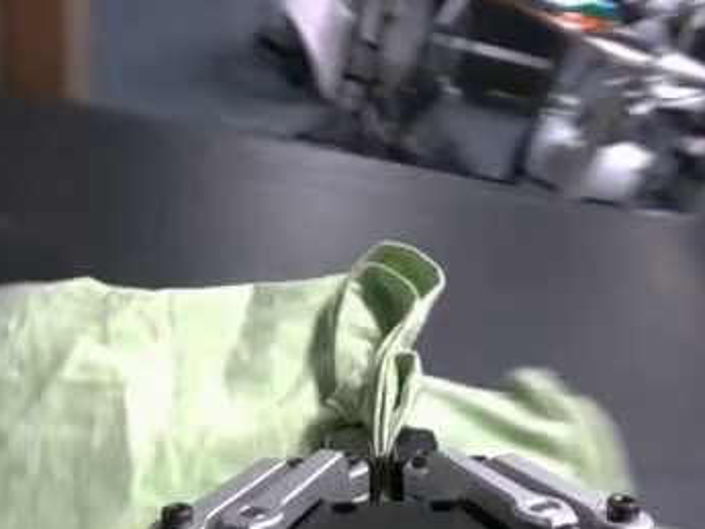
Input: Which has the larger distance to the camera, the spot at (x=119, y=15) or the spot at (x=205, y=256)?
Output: The spot at (x=119, y=15).
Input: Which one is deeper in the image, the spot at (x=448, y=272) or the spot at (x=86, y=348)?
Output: The spot at (x=448, y=272).
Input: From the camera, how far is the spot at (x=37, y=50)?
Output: ~103.1 centimetres.
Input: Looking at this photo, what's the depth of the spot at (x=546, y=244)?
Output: ~58.2 centimetres.
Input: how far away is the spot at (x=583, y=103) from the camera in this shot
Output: ~346.3 centimetres.
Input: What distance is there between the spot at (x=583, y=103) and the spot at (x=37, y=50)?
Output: ~299.2 centimetres.
